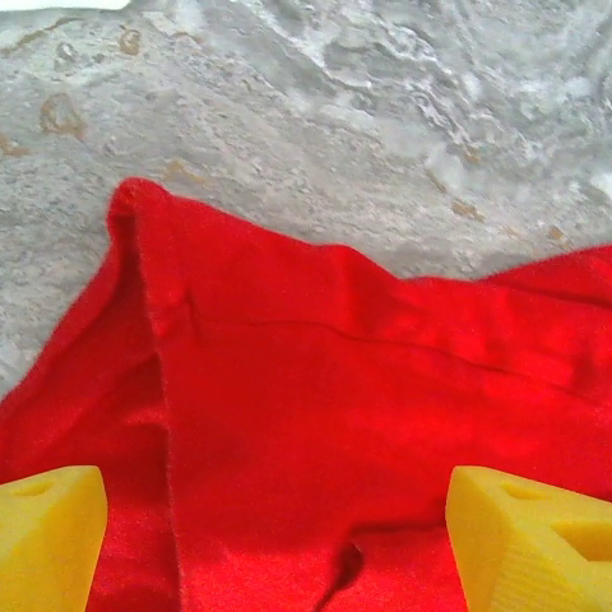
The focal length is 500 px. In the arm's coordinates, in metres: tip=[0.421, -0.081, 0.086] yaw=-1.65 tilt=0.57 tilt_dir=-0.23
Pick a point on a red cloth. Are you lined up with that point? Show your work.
Red cloth: at (364, 421)
Going straight down, the gripper lands at: (259, 452)
Error right in the picture ≈ 0.033 m
Error up in the picture ≈ 0.008 m
Picture right, in the arm's axes = (cos(yaw), sin(yaw)) = (cos(-1.65), sin(-1.65)) = (-0.079, -0.997)
Picture up, in the arm's axes = (-sin(yaw), cos(yaw)) = (0.997, -0.079)
Move = error right × picture right + error up × picture up = 0.033 × (-0.079, -0.997) + 0.008 × (0.997, -0.079) = (0.005, -0.034) m
New position = tip + move = (0.421, -0.081) + (0.005, -0.034) = (0.426, -0.115) m
Distance to move = √(0.005² + (-0.034)²) = 0.034 m
Lined up (within 0.02 m)? 0.034 ≥ 0.02, so no
